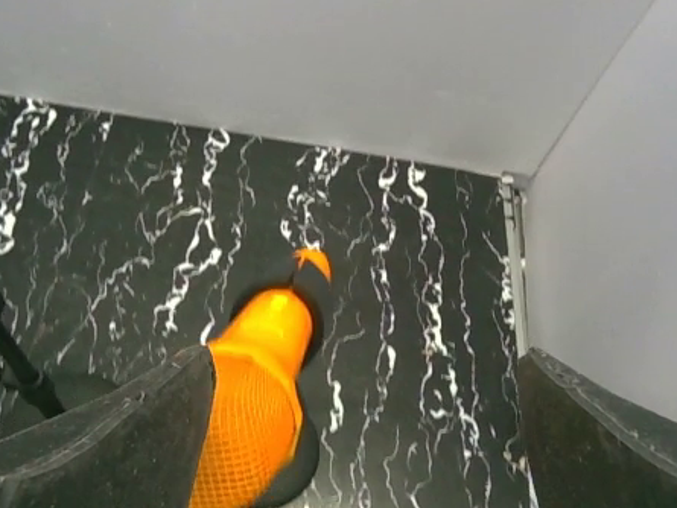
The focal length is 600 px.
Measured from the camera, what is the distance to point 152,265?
2.167ft

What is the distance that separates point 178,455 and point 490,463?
1.788 ft

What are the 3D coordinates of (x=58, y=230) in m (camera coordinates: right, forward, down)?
(-0.304, 0.665, -0.025)

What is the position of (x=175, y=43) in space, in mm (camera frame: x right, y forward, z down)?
(-179, 678, -232)

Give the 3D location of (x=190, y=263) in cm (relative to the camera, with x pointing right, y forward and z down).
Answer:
(-16.2, 66.8, 1.1)

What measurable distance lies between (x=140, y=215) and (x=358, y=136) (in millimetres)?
285

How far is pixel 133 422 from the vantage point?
101mm

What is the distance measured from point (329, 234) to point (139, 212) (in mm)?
219

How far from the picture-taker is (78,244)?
0.66 m

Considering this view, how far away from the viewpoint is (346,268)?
2.291ft

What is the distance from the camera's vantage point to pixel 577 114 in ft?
2.32

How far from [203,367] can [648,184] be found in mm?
516

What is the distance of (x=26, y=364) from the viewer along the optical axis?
0.42 meters

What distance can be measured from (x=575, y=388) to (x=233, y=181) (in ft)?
2.17

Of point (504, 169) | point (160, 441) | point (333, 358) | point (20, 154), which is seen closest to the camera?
point (160, 441)

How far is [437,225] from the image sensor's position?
75.1 cm

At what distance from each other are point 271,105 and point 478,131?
261mm

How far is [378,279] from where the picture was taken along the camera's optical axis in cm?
69.8

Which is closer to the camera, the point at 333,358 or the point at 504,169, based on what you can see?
the point at 333,358

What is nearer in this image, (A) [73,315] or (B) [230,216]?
(A) [73,315]

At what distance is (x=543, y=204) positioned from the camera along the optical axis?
2.466 ft

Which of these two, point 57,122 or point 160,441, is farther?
point 57,122

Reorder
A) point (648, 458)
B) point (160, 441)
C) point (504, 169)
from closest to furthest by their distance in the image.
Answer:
1. point (648, 458)
2. point (160, 441)
3. point (504, 169)
